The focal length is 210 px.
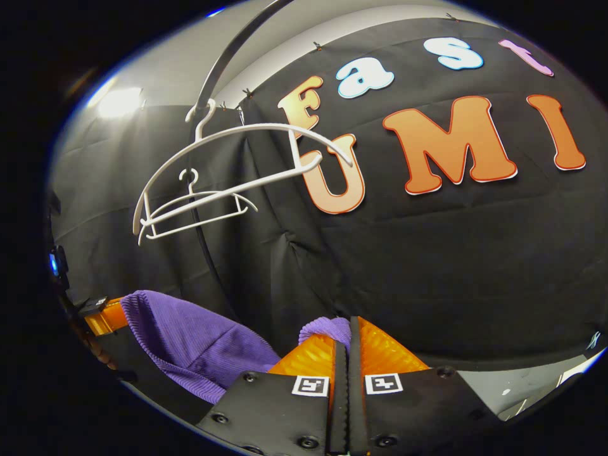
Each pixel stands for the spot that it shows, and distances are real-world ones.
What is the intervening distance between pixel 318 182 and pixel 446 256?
2.017ft

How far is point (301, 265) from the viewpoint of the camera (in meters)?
1.03

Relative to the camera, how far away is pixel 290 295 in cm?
96.5

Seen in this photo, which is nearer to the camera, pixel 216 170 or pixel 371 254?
pixel 371 254

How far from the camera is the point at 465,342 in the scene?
55.2cm

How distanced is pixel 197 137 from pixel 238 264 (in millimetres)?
763

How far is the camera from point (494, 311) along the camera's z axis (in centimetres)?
44.2

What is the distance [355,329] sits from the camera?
0.358 feet

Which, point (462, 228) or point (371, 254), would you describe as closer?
point (462, 228)

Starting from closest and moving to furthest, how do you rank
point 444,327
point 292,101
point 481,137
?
1. point 481,137
2. point 444,327
3. point 292,101

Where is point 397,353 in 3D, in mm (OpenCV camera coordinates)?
(45, 76, 79)

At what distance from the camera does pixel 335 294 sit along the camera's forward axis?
1.03 meters

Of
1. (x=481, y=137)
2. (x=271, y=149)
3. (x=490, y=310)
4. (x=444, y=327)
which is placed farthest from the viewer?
(x=271, y=149)

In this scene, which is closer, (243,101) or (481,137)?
(481,137)

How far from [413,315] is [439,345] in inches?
11.03

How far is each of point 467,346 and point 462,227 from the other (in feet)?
2.27

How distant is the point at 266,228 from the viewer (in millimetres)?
1035

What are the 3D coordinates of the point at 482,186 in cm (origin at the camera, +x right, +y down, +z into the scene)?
(52.8, -15.3, 42.1)

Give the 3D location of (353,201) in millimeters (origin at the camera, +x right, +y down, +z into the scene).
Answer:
(190, -117, 757)

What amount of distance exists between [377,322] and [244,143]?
1394 mm

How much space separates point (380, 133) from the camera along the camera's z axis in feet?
2.01

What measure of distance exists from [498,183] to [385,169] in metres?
0.40

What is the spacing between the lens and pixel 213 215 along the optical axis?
0.90 meters
